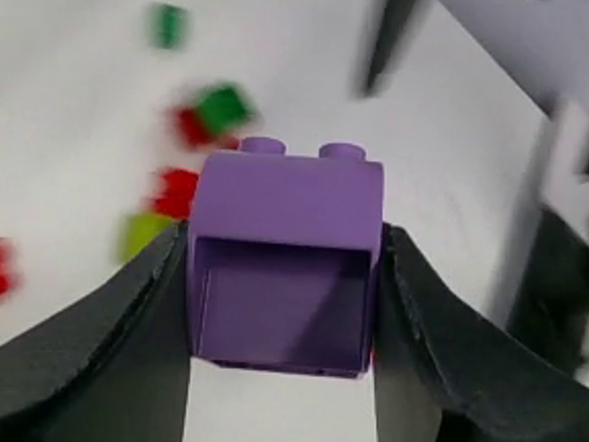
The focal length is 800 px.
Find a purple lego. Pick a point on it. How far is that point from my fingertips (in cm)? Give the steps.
Where the fingertips would meet: at (284, 239), depth: about 14.9 cm
Purple lego: at (289, 211), depth: about 13.5 cm
Forward = object depth - fingertip depth = 13.5 - 14.9 = -1.4 cm
Right of the fingertips: about 0.1 cm
Down from the fingertips: about -0.6 cm
Total distance = sqrt(forward^2 + right^2 + down^2) = sqrt((-1.4)^2 + 0.1^2 + (-0.6)^2) = 1.5 cm
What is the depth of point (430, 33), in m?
0.837
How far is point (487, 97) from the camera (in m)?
0.851
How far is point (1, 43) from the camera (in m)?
0.516
